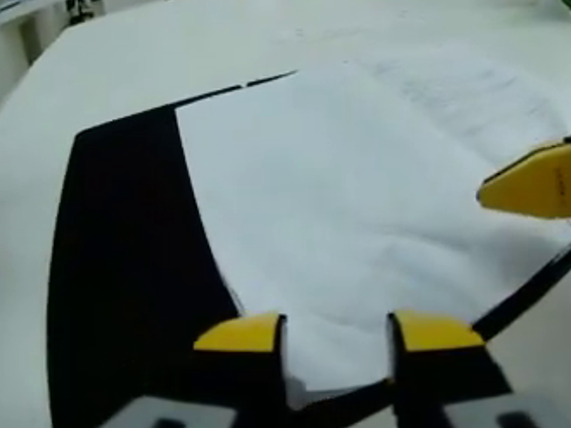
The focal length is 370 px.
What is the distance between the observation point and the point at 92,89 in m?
0.410

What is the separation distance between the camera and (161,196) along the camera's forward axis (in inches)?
9.57

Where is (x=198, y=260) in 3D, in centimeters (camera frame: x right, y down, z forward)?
(-4.9, 2.7, 20.0)

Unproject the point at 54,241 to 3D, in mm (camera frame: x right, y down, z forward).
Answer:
(-162, 27, 219)

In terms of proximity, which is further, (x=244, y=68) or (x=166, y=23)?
(x=166, y=23)

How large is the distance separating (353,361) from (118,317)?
0.120m

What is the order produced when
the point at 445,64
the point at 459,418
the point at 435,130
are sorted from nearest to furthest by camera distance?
the point at 459,418
the point at 435,130
the point at 445,64

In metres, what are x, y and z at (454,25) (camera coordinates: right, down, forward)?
(0.269, -0.299, 0.483)

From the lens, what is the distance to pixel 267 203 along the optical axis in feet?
0.738

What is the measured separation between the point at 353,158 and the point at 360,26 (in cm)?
34.9

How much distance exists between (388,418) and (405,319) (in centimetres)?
5.6

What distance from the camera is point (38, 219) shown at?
237 mm

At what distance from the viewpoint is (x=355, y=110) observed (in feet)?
0.947

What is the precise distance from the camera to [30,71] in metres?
0.534

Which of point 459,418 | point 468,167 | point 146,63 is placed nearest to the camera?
point 459,418

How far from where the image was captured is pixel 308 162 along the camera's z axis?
9.75 inches

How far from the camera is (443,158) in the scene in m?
0.228

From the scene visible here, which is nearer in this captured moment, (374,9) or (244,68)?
(244,68)

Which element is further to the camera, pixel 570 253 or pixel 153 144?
pixel 153 144

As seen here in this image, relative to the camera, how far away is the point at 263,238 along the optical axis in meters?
0.205

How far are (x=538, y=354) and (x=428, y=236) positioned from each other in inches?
3.47

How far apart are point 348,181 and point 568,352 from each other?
0.165 metres

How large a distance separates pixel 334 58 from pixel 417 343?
1.235 feet
